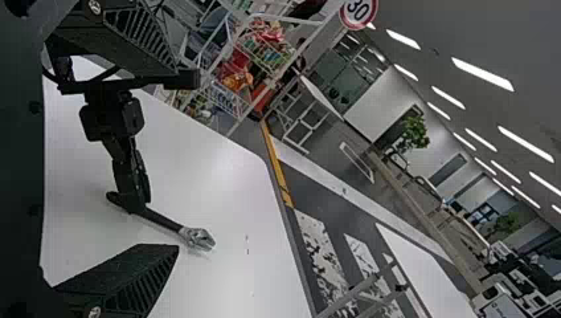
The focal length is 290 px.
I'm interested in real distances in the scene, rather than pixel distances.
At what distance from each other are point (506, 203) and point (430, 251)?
3911mm

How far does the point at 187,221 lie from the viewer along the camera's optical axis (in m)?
0.529

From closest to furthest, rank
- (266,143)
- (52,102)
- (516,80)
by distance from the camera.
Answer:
(52,102) < (266,143) < (516,80)

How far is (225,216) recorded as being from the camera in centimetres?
61.6

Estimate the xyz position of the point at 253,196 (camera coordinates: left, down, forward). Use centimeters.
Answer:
(8.3, 10.2, 75.5)

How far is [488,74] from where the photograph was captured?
433.1cm

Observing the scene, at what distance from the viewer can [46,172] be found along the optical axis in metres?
0.408

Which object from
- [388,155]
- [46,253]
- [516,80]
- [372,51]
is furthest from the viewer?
[388,155]

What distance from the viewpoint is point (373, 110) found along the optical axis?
6815 millimetres

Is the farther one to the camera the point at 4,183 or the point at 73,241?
the point at 73,241

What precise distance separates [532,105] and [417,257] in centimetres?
420.8

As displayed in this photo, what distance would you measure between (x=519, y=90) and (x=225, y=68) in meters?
4.442

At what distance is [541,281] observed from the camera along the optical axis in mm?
6970

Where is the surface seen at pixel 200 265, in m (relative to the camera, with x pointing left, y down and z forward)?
(0.140, 0.179, 0.474)

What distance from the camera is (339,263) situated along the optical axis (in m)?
2.433

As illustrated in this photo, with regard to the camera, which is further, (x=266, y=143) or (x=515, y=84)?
(x=515, y=84)

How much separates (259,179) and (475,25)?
409.7 centimetres

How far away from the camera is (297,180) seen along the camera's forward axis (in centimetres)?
313.2

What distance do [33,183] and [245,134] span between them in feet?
10.162

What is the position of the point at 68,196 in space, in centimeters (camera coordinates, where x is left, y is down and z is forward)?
(30.8, 5.5, 40.4)

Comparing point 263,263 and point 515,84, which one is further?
point 515,84

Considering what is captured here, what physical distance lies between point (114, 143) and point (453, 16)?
15.178 ft

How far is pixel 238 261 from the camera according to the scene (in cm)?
54.4
